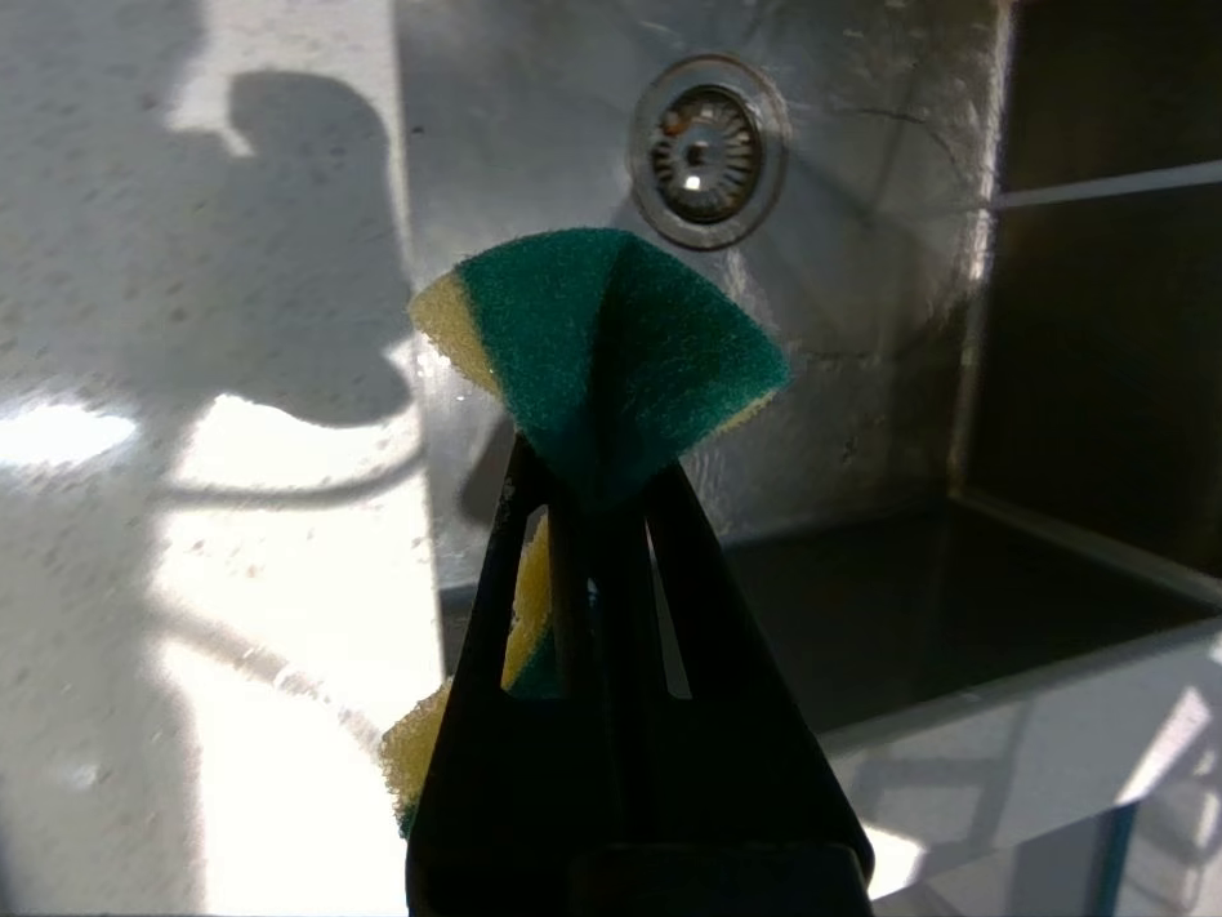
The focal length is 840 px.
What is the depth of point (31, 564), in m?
0.259
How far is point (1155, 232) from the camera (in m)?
0.525
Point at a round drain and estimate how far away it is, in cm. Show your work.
Pixel: (710, 124)
Opposite edges: (687, 247), (724, 58)
Size in the image = sqrt((724 - 687)^2 + (247 - 58)^2) = 193 px
Physical size: about 12.1 cm
Depth = focal length * physical size / size in the image = 840 * 12.1 / 193 = 52.7 cm
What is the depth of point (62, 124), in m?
0.234
